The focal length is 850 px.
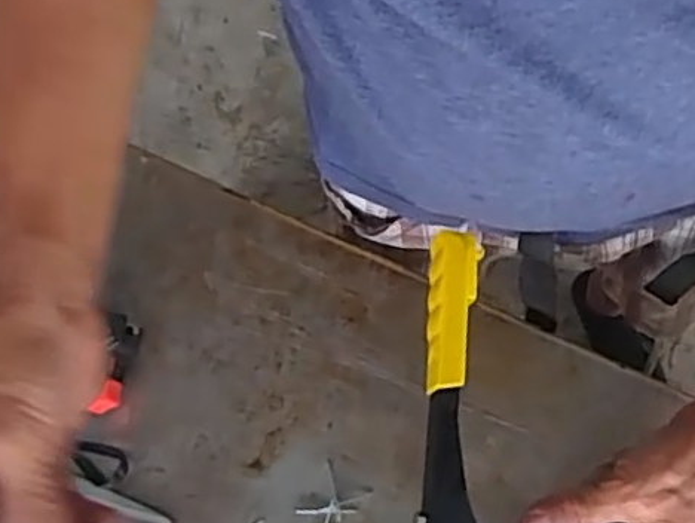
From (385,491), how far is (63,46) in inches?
12.66

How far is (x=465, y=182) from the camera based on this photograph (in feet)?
1.243

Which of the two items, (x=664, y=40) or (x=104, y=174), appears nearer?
(x=664, y=40)

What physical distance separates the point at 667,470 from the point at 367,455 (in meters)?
0.215

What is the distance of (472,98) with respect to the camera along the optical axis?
339mm

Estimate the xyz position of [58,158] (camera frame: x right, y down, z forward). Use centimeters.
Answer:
(-12.1, -4.2, 37.5)

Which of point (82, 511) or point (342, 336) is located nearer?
point (82, 511)

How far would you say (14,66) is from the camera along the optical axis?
14.69 inches

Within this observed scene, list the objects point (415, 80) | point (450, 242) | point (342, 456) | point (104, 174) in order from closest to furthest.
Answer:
1. point (415, 80)
2. point (104, 174)
3. point (450, 242)
4. point (342, 456)

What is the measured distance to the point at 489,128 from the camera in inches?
13.75

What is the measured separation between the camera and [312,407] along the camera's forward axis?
559 mm

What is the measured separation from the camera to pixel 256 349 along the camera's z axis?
1.886ft

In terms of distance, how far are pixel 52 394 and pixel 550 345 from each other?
13.21 inches

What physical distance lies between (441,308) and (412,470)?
0.151 m

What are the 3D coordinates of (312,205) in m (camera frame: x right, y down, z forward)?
(-0.055, -0.088, 1.443)

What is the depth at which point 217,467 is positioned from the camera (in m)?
0.555

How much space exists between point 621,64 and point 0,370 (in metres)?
0.264

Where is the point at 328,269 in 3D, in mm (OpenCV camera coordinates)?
(-12, 7, 589)

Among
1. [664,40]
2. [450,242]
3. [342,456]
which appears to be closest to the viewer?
[664,40]

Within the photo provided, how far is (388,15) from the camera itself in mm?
329

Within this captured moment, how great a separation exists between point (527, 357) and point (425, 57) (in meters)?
0.285

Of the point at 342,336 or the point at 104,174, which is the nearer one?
the point at 104,174

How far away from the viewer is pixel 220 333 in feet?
1.899
